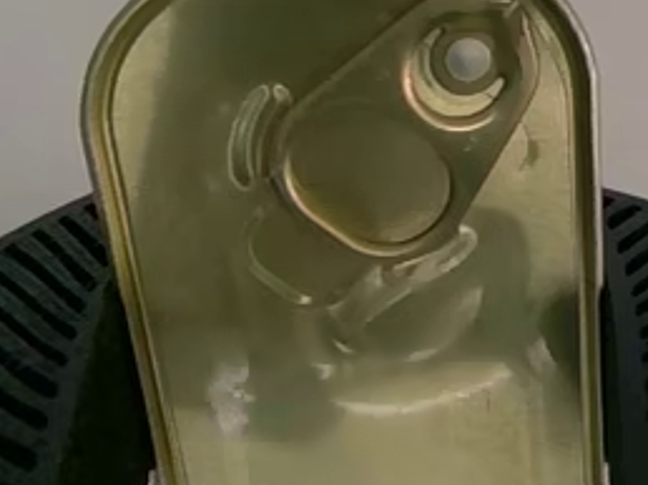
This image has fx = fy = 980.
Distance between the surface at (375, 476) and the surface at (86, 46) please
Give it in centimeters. 23.4
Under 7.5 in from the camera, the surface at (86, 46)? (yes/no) No.
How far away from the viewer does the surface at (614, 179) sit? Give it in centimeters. 35.5
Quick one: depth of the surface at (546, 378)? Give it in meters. 0.111
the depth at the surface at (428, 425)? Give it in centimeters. 11.4
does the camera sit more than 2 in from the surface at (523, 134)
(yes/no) Yes.
